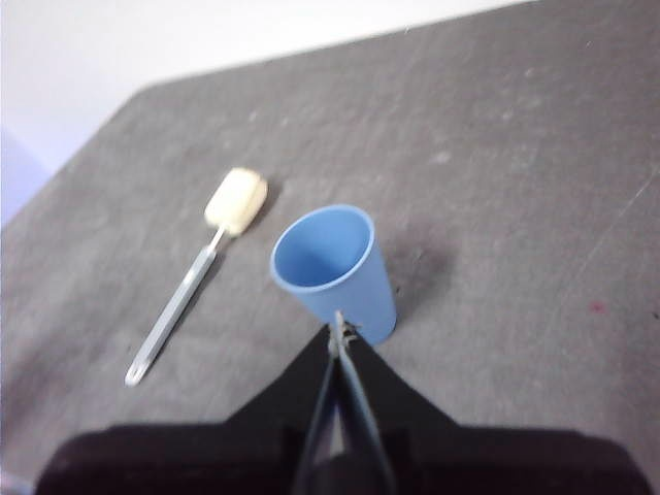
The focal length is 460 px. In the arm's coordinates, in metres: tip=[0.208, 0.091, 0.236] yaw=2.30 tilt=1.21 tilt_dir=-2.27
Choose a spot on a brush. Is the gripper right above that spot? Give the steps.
Brush: pixel (197, 272)
Where the gripper would land: below the image
Offset right in the image: about -0.237 m
Offset up in the image: about 0.278 m
Image right, in the arm's axes = (cos(yaw), sin(yaw)) = (cos(2.30), sin(2.30)) = (-0.666, 0.746)
Image up, in the arm's axes = (-sin(yaw), cos(yaw)) = (-0.746, -0.666)
Move = offset right * image right + offset up * image up = -0.237 * (-0.666, 0.746) + 0.278 * (-0.746, -0.666) = (-0.050, -0.362) m
Target = tip + move = (0.208, 0.091) + (-0.050, -0.362) = (0.158, -0.271) m
Length of the move = sqrt((-0.050)^2 + (-0.362)^2) = 0.365 m
Lined up (within 0.02 m)? 0.365 >= 0.02, so no
